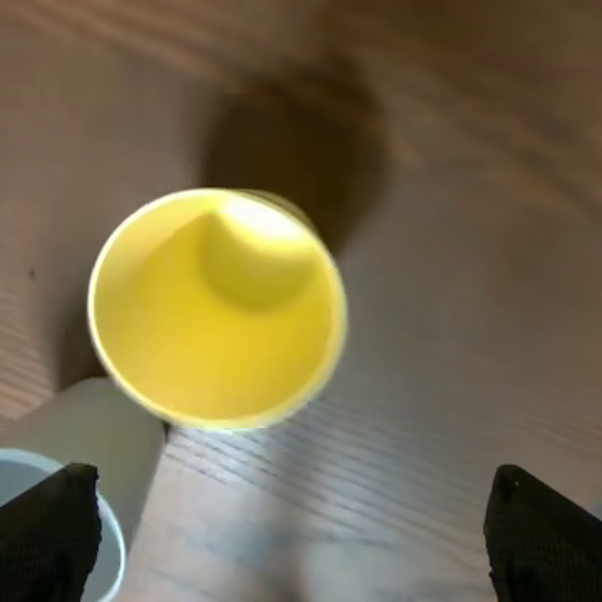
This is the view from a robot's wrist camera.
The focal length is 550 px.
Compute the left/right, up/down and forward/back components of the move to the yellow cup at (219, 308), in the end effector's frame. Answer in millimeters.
left by 32 mm; down by 34 mm; forward by 143 mm

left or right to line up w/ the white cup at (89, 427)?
left

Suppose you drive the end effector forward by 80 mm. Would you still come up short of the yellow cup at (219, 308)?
yes

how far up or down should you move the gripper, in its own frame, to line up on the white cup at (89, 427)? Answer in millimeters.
down by 66 mm

